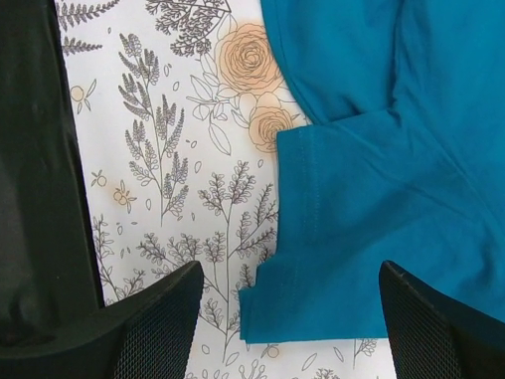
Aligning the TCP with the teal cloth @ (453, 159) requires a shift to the right.
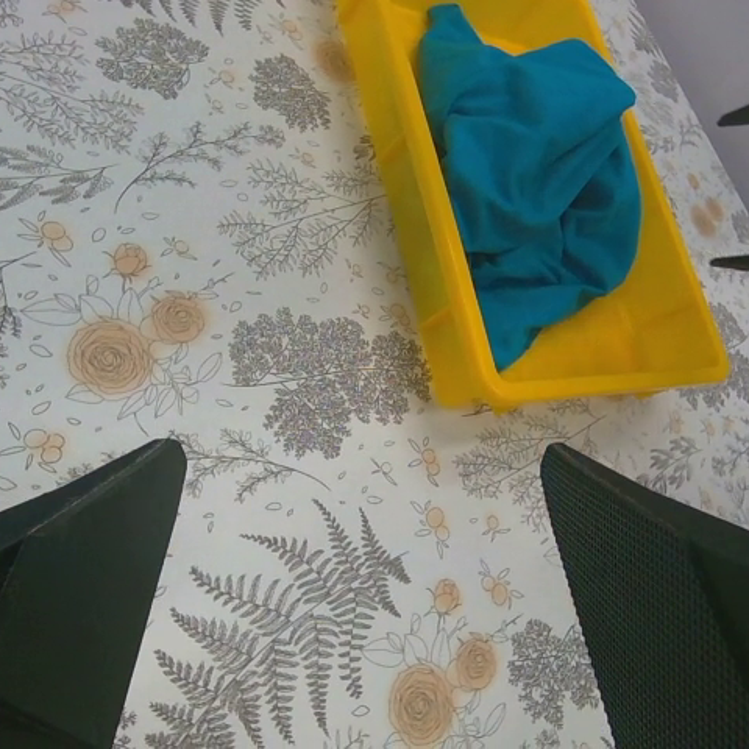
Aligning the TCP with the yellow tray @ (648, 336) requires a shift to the right.
